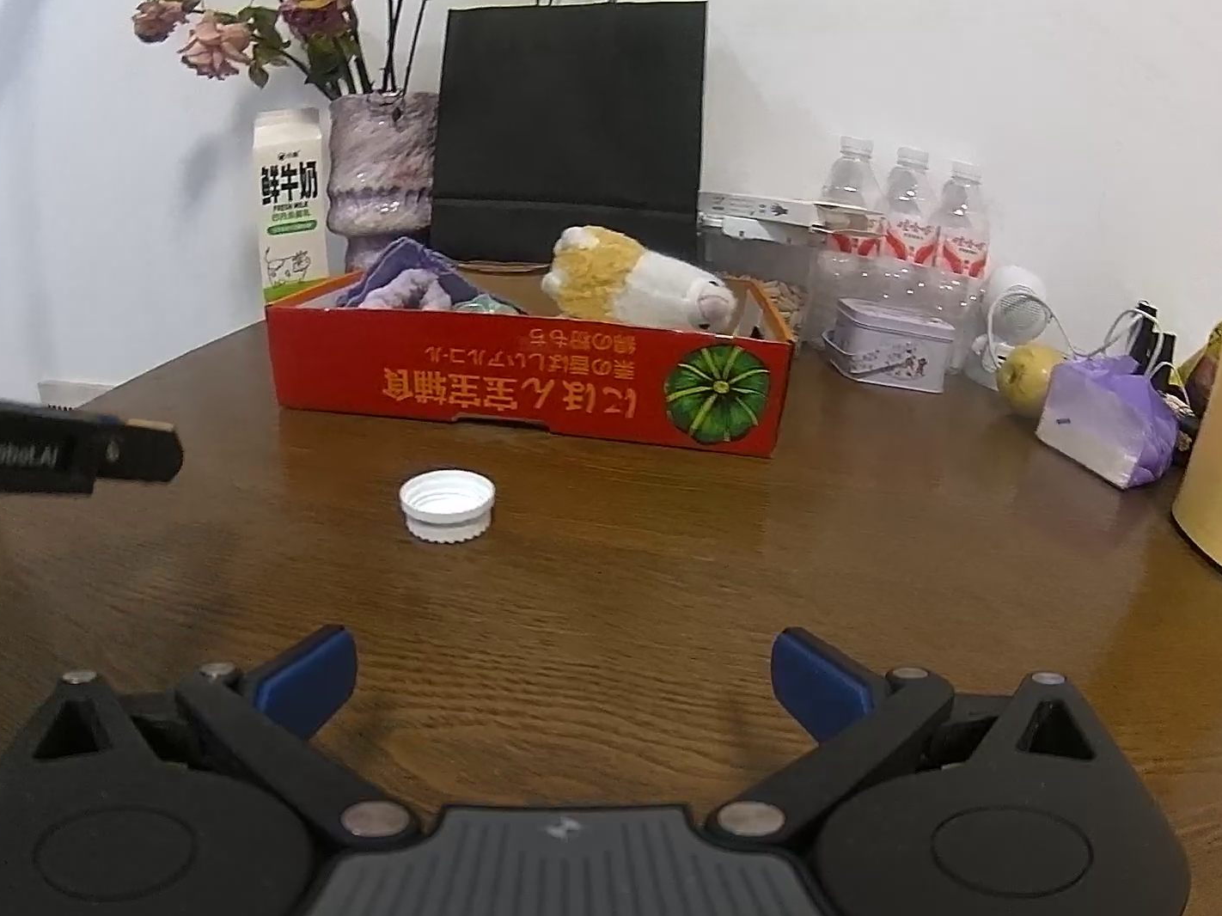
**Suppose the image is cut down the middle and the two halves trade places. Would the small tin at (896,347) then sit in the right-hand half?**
No

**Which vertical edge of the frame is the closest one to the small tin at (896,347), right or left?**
Right

